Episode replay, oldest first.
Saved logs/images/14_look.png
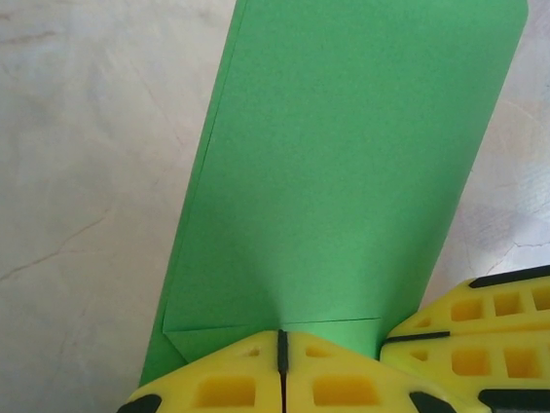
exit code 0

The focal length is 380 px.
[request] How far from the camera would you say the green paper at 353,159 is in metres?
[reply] 0.092m from the camera.
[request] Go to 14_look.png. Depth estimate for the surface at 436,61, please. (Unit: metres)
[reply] 0.101m, roughly.
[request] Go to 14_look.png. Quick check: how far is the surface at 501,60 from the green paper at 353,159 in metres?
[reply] Around 0.072m.
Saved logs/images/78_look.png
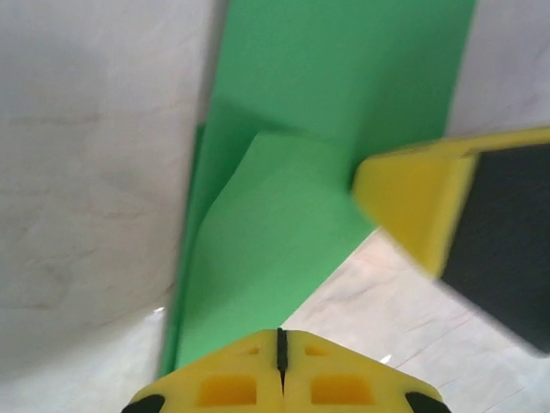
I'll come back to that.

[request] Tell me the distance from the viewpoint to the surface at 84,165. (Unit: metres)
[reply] It's about 0.085m away.
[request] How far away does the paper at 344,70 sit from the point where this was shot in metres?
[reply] Looks like 0.117m.
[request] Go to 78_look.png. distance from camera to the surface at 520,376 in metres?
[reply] 0.254m from the camera.
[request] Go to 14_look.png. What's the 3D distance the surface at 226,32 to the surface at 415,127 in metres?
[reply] Around 0.061m.
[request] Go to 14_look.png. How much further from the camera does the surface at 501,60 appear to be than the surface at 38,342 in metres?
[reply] Depth difference is 0.062m.
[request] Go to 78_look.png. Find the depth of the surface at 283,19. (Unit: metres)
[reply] Estimated at 0.102m.
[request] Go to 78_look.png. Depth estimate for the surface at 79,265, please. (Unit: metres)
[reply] Estimated at 0.090m.
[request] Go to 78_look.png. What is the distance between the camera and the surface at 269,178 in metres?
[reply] Looks like 0.112m.
